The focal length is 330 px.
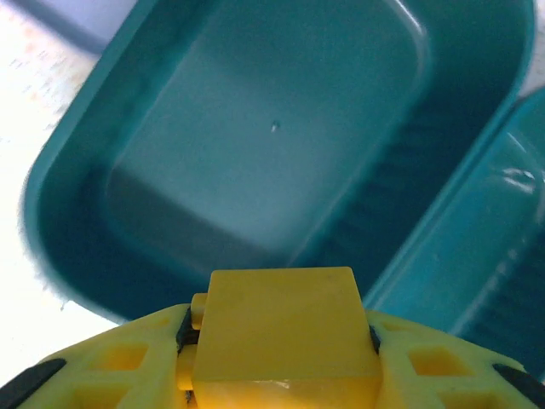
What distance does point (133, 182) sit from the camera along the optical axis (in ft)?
0.63

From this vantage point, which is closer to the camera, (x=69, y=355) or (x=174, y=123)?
(x=69, y=355)

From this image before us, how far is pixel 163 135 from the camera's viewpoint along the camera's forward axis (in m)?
0.19

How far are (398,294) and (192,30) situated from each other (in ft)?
0.77

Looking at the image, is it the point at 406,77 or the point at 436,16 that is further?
the point at 406,77

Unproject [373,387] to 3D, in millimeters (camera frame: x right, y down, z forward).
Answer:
(21, 38, 68)

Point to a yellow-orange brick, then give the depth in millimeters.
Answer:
(281,328), 77 millimeters

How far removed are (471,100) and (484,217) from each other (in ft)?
0.40

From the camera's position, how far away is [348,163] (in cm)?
22.4

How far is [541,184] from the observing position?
26.7 centimetres

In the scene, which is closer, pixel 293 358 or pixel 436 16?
pixel 293 358

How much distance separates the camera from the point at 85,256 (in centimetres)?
15.4

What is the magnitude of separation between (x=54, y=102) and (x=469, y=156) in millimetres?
222

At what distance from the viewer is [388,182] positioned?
208 millimetres

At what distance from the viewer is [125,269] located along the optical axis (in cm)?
17.5

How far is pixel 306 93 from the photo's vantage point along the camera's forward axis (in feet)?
0.68

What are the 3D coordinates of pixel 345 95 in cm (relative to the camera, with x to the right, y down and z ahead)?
(4.7, -7.0, 21.3)

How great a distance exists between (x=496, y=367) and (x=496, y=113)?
15.7 cm
